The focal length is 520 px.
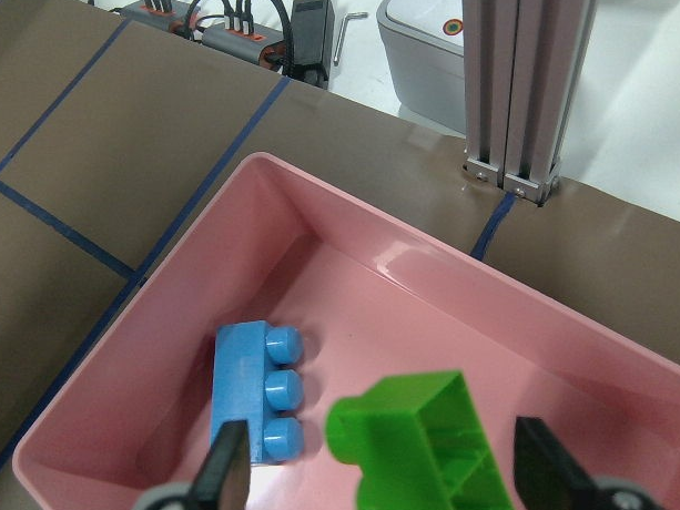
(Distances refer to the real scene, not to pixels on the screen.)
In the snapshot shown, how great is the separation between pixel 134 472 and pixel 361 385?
6.97 inches

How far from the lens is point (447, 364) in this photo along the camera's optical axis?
1.176 ft

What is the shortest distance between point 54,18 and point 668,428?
2.480ft

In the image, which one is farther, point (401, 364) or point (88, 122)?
point (88, 122)

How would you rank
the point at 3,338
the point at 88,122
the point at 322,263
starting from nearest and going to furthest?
the point at 322,263, the point at 3,338, the point at 88,122

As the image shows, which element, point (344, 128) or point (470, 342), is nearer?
point (470, 342)

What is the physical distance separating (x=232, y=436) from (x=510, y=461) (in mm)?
250

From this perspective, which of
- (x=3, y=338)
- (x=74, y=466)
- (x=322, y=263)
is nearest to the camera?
(x=74, y=466)

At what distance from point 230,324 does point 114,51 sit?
0.376 m

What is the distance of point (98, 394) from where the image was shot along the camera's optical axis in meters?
0.329

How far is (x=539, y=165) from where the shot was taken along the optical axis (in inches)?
13.80

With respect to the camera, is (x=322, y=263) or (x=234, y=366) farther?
(x=322, y=263)

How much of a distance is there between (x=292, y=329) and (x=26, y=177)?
36.4 cm

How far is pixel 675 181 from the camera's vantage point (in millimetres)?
451

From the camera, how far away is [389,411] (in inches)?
4.96

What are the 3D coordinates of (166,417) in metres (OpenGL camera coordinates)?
(-0.131, -0.123, -0.393)

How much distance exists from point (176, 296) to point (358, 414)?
0.246 metres

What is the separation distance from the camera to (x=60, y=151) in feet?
1.777

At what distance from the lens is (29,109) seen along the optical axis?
580mm

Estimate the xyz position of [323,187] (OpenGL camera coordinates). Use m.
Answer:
(-0.010, 0.042, -0.320)

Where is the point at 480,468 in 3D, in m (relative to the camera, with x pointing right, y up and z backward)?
(0.033, -0.051, -0.122)

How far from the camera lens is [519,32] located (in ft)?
0.864

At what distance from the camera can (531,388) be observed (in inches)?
13.34
